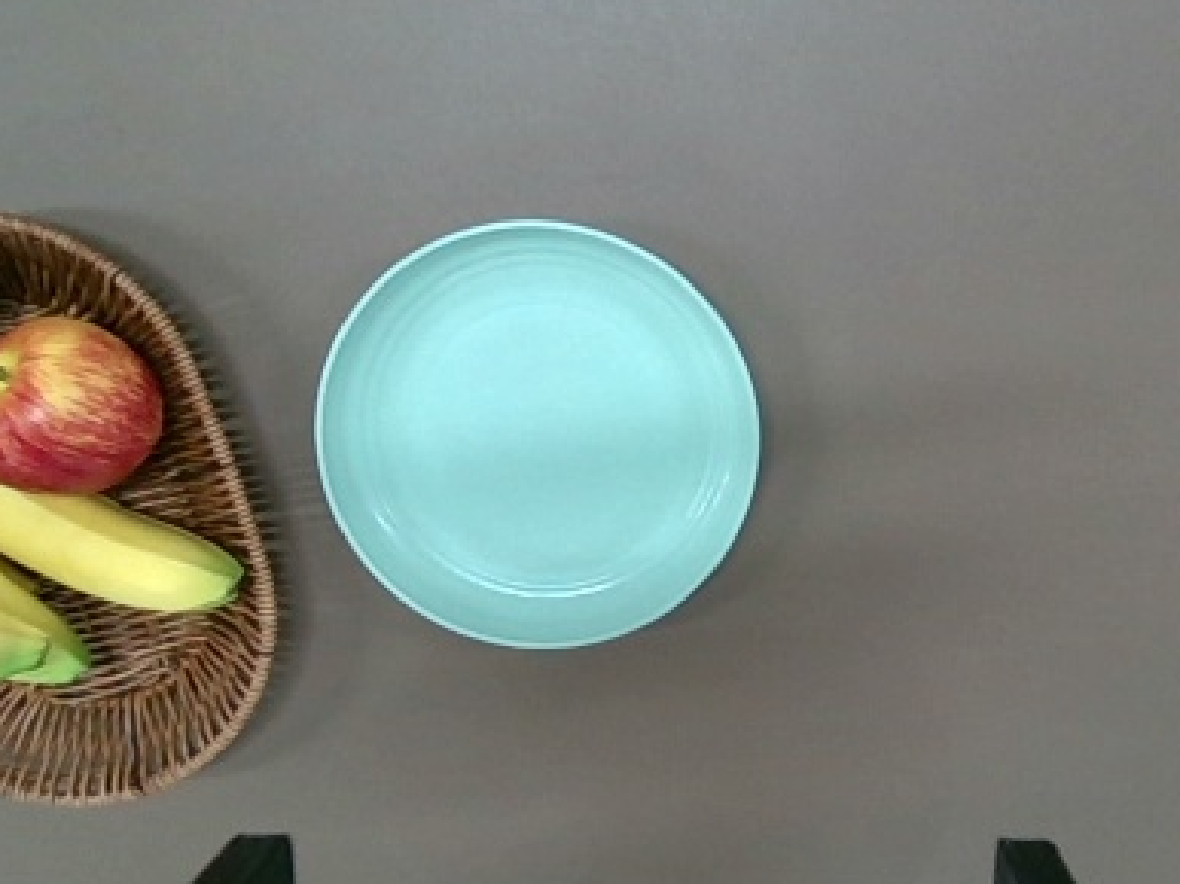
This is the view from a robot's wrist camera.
If the arm reached for the image centre instead of the red apple, which way would it be off from the red apple, right or left?
Answer:
right
If the robot shifts sideways to the camera's right, does it go toward or away from the red apple?
Answer:
away from
Two boxes are each made to snugly fit one item, the red apple or the plate at (535, 413). Which box is made for the plate at (535, 413), the smaller box or the bigger box?
Answer:
the bigger box
If the plate at (535, 413) and the red apple were moved into a crowded drawer, which would need the larger clear patch, the red apple or the plate at (535, 413)?
Answer:
the plate
